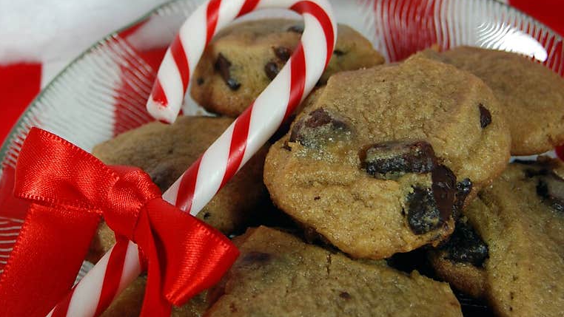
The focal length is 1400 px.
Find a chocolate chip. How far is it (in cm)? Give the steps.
Pixel: (398, 159)
Edges: (361, 160), (434, 155)
Size in the image = √((434 − 361)² + (160 − 155)²) = 73 px
Physical size ≈ 1.7 cm
Depth = focal length × physical size ÷ size in the image = 1400 × 1.7 ÷ 73 = 32.6 cm
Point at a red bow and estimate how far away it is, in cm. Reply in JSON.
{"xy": [59, 263], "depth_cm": 34.5}
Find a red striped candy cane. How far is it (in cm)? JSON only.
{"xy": [265, 102], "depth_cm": 35.0}
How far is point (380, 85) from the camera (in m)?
0.347
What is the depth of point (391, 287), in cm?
32.3
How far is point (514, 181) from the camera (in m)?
0.353
